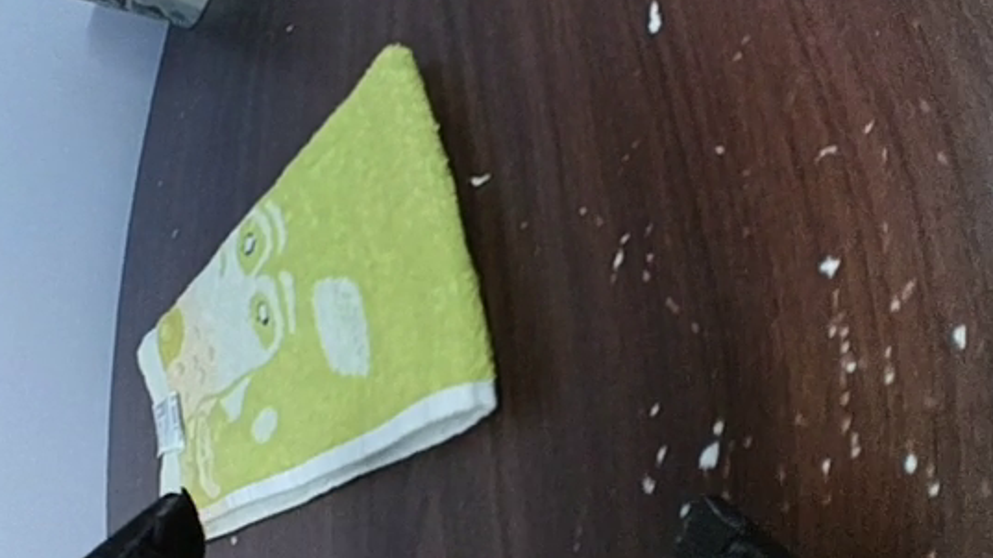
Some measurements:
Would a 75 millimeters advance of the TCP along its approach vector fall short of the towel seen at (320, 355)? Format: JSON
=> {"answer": true}
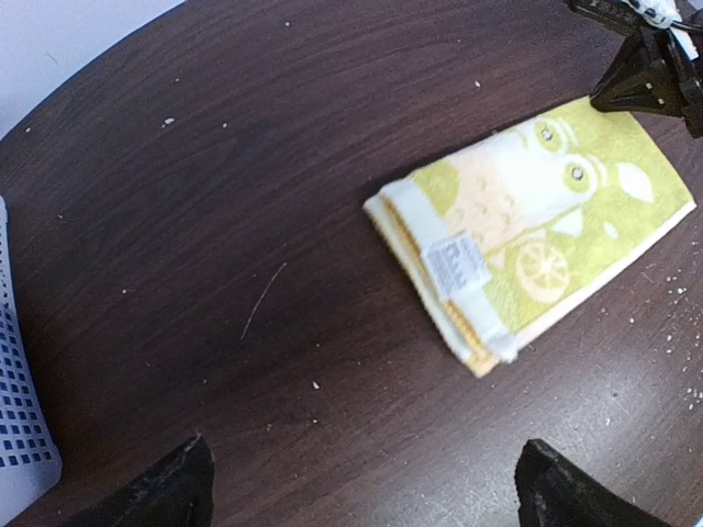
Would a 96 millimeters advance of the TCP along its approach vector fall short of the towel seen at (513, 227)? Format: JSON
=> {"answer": true}
